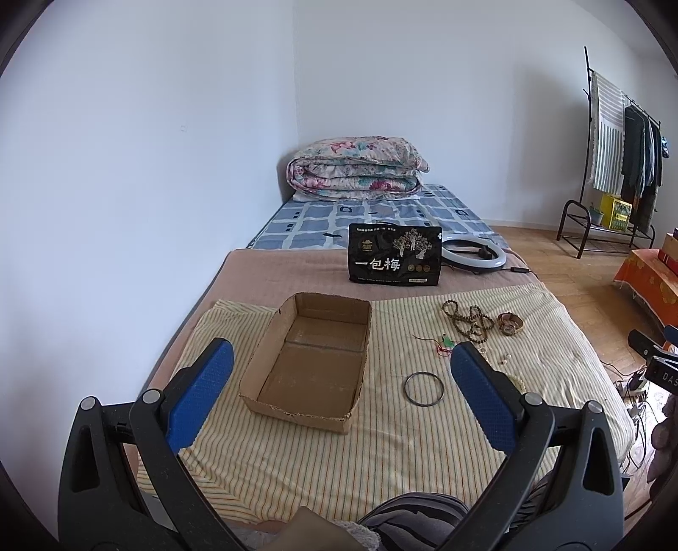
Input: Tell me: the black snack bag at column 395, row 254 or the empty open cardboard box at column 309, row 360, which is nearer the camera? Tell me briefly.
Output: The empty open cardboard box is closer.
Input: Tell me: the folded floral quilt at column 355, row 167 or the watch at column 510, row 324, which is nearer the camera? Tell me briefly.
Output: The watch is closer.
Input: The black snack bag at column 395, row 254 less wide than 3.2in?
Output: No.
